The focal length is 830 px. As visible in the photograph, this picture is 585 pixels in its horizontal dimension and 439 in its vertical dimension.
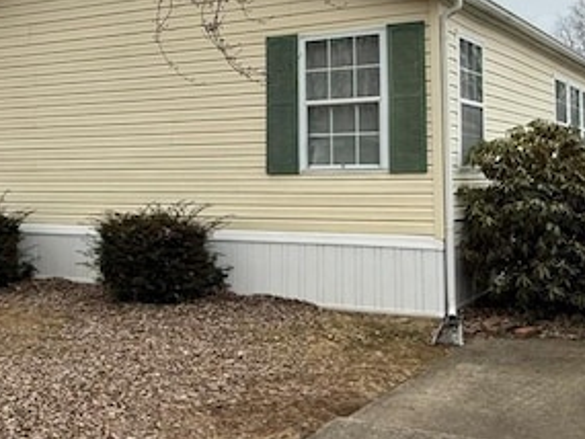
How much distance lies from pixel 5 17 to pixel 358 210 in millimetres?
5417

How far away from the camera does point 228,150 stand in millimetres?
8899

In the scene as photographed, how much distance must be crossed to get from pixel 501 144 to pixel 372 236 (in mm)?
1568

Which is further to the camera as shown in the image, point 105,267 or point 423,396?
point 105,267

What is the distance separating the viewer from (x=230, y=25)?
28.6ft

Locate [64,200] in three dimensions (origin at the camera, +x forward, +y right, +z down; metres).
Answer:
(10.14, -2.78, -0.24)

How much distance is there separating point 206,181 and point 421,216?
2.48 metres

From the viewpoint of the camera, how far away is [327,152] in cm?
840

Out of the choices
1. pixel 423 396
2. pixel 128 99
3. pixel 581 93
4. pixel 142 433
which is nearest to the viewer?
pixel 142 433

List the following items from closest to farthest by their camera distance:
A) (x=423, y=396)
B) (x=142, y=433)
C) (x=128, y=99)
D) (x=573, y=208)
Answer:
(x=142, y=433) → (x=423, y=396) → (x=573, y=208) → (x=128, y=99)

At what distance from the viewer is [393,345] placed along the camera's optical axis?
7037 millimetres

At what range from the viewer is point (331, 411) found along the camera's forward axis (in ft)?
17.2

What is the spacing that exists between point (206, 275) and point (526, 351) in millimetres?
3277

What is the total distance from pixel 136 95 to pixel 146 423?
5.38m

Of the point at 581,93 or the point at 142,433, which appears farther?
the point at 581,93

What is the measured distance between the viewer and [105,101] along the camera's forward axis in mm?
9689

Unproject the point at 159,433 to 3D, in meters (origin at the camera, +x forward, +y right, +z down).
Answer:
(4.70, -0.73, 1.15)

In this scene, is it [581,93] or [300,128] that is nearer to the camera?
[300,128]

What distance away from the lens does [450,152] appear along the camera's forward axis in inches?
310

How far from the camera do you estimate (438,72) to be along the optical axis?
7.71m

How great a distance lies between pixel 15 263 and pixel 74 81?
2.28 m

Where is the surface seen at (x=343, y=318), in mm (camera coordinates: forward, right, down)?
(7883, 468, 899)

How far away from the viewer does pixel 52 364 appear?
605cm
